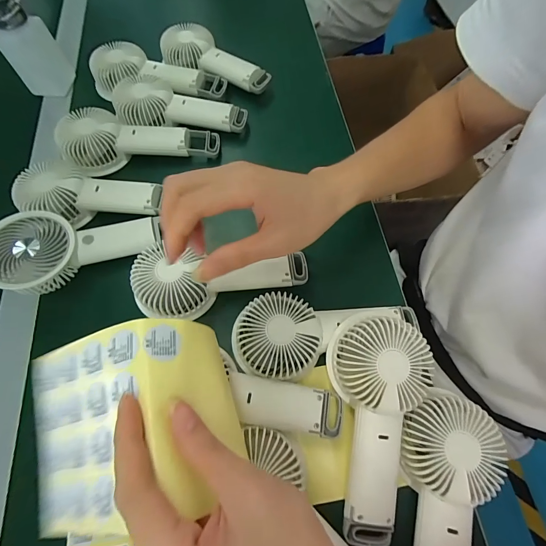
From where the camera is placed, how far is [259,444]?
259 millimetres

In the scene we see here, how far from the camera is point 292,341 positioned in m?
0.284

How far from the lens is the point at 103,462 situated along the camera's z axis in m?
0.182

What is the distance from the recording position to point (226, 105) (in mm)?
431

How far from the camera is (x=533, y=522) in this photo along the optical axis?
89.9 centimetres

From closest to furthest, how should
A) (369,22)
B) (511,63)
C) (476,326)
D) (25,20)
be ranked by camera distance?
(511,63), (476,326), (25,20), (369,22)

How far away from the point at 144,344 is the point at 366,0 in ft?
3.325

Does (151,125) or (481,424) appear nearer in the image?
(481,424)

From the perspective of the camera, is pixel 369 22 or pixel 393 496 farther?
pixel 369 22

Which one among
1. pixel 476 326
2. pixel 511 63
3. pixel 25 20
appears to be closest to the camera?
pixel 511 63

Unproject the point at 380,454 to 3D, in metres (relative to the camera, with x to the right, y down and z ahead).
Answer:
(0.087, 0.147, 0.252)

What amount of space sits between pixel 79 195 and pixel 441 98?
420mm

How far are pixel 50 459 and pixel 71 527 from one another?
44 millimetres

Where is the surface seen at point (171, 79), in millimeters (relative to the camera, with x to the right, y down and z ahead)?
(-145, -276, 444)

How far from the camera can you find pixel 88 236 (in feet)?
1.119

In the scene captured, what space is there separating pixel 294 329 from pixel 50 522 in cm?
21.3

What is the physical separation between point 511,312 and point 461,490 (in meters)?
0.155

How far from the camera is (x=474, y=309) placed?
298 millimetres

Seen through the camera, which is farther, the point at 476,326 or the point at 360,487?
the point at 476,326

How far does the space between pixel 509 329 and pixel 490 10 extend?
0.261 meters

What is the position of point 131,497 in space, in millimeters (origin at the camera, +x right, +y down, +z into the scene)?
(-66, 104, 145)

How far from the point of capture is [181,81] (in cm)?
44.7

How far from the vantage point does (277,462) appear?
24.9 cm
